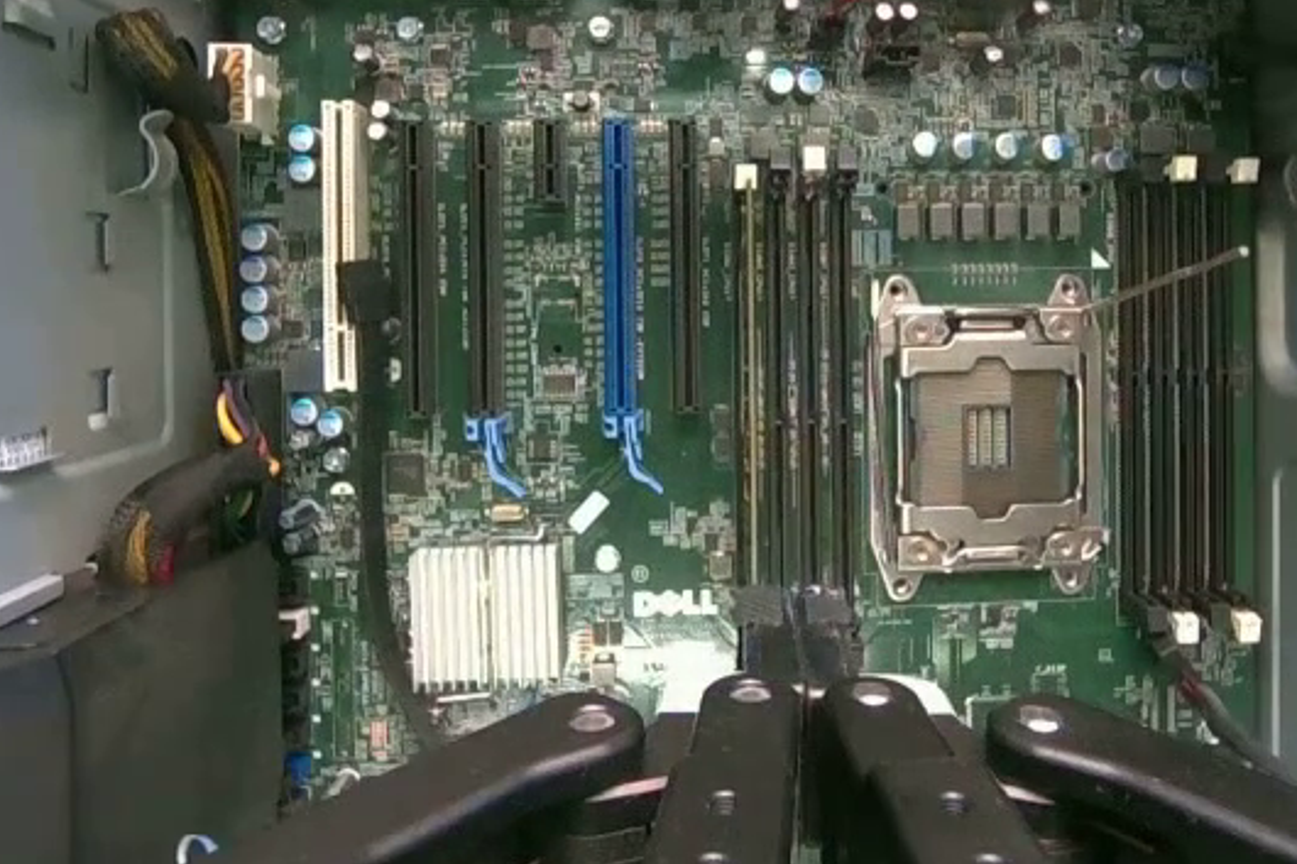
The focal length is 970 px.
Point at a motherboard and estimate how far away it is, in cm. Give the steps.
Location: (750, 255)
Opposite edges: (285, 382), (1249, 320)
Apparent size = sqrt((1249 - 285)**2 + (382 - 320)**2) = 966 px
Real size ~ 30.6 cm
Distance from the camera = focal length * real size / apparent size = 970 * 30.6 / 966 = 30.7 cm
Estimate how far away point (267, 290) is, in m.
0.289
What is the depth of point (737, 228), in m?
0.301
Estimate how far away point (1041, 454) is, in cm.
30.7
